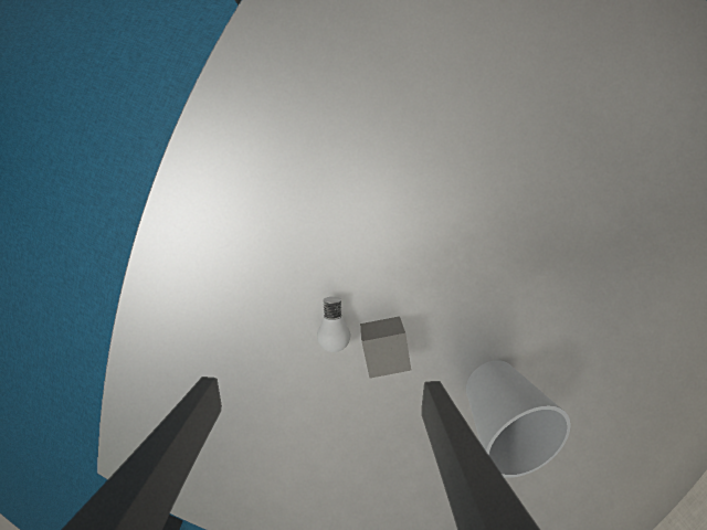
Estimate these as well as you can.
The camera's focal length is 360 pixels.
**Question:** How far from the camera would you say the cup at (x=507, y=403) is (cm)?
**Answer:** 22.9cm

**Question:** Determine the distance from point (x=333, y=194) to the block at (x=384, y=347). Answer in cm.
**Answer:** 11.8cm

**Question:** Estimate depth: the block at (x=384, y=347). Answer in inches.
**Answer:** 10.1in

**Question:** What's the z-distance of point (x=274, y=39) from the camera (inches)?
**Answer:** 9.1in

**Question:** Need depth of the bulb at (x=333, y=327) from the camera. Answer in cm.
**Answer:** 26.4cm

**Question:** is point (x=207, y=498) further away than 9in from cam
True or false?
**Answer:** true

